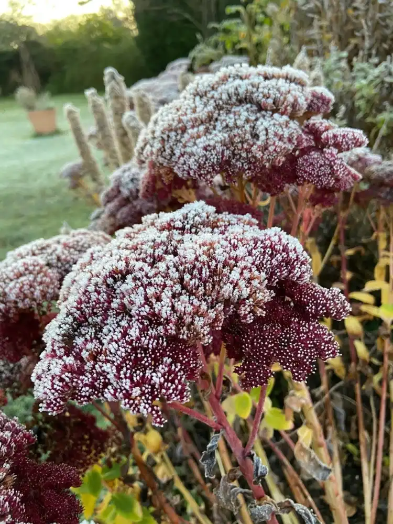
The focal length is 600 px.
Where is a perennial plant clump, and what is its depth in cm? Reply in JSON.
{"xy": [182, 312], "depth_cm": 27.1}
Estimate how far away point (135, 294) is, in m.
0.281
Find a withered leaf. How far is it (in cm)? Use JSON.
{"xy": [210, 455], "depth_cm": 31.4}
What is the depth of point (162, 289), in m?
0.278
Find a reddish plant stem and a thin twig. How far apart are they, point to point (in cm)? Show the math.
Reddish plant stem: pixel (356, 377), depth ≈ 47.4 cm
Thin twig: pixel (256, 421), depth ≈ 32.5 cm
Offset in the image plane ≈ 9.3 cm
Depth offset = 47.4 − 32.5 = 14.9 cm
Straight-line distance = √(offset in the image plane² + depth offset²) = √(9.3² + 14.9²) = 17.6 cm
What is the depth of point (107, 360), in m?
0.269
